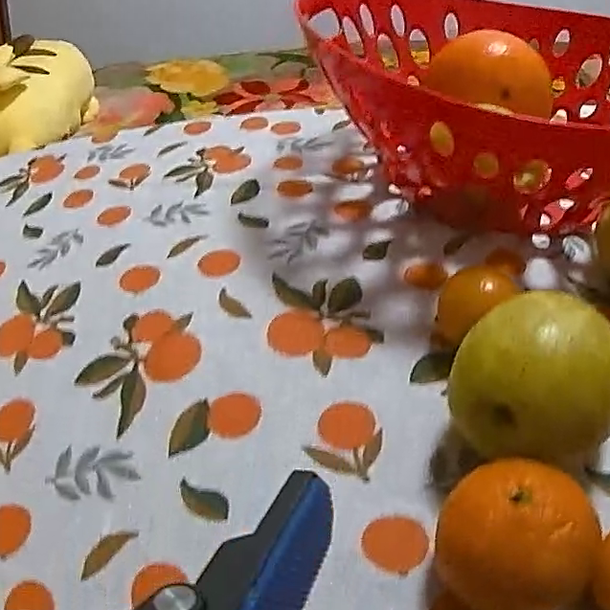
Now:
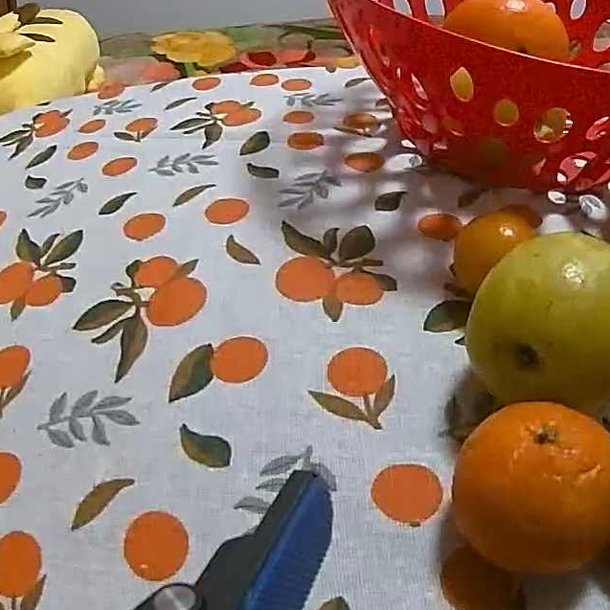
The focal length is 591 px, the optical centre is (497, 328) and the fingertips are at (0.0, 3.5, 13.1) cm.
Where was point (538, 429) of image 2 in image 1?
[514, 489]
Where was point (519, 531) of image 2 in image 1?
[499, 581]
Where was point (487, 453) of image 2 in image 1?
[467, 510]
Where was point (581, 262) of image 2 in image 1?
[555, 325]
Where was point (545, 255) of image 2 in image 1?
[520, 318]
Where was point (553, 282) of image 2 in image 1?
[527, 347]
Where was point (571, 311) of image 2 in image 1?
[544, 375]
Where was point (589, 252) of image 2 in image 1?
[563, 314]
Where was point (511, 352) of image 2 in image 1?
[490, 412]
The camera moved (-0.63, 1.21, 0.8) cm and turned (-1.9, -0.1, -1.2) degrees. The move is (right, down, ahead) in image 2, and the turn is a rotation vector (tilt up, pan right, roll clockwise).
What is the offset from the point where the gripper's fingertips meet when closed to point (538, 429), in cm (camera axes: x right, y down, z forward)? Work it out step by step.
In image 1: (514, 489)
Lens distortion: too large to triangulate
Estimated depth ≈ 14.2 cm
Right of the camera = (x - centre x) * depth / focal length = (538 - 497) * 14.2 / 591 = 1.0 cm
Down from the camera = (y - centre y) * depth / focal length = (429 - 328) * 14.2 / 591 = 2.4 cm
From the fingertips = (right, down, depth) - fingertips = (1.0, 2.4, 14.2) - (0.0, 3.5, 13.1) = (1.0, -1.1, 1.1) cm
Between the fingers? maybe
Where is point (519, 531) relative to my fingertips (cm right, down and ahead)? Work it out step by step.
In image 1: (499, 581)
Lens distortion: too large to triangulate
Estimated depth ≈ 13.3 cm
Right of the camera ≈ 0.5 cm
Down from the camera ≈ 4.8 cm
From the fingertips = (right, down, depth) - fingertips = (0.5, 4.8, 13.3) - (0.0, 3.5, 13.1) = (0.5, 1.3, 0.2) cm
Between the fingers? maybe
